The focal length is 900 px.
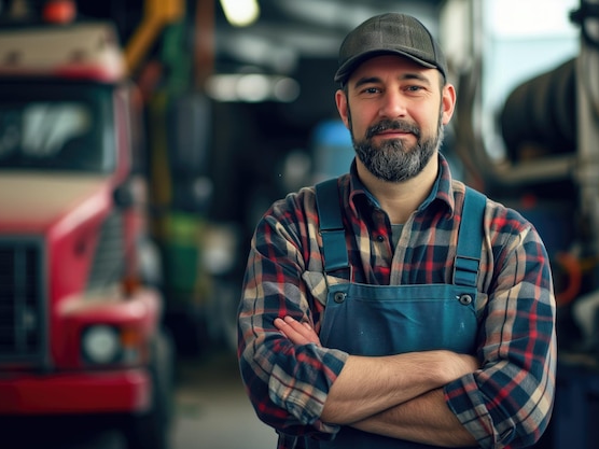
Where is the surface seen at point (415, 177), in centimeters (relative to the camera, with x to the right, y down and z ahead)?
(25, -10, 191)

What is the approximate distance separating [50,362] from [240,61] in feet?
47.4

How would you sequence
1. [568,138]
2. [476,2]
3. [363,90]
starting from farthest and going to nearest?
[476,2] > [568,138] > [363,90]

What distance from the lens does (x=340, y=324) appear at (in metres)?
1.89

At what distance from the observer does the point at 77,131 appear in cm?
522

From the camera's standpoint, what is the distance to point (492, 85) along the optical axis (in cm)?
554

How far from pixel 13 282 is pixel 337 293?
3215 millimetres

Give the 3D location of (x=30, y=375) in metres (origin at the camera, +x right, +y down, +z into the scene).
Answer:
(-1.38, 0.77, 4.64)

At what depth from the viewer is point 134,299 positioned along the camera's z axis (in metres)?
4.99

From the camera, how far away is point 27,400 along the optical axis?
4520 millimetres

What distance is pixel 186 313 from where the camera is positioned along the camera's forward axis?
8.85m

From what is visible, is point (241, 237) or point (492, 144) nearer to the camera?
point (492, 144)

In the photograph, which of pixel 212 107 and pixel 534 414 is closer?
pixel 534 414

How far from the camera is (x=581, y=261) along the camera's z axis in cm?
391

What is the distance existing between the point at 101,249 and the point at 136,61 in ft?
6.20

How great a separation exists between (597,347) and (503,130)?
1.75 m

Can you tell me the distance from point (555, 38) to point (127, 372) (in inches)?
123

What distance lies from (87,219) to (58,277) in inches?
15.4

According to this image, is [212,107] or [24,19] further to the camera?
[212,107]

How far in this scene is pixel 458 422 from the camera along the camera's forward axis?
6.02 ft

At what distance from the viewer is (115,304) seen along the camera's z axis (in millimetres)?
4796

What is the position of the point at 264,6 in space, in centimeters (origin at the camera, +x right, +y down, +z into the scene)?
(-59, -367, 1517)

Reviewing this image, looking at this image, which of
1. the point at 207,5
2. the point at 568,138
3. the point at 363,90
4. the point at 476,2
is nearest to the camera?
the point at 363,90
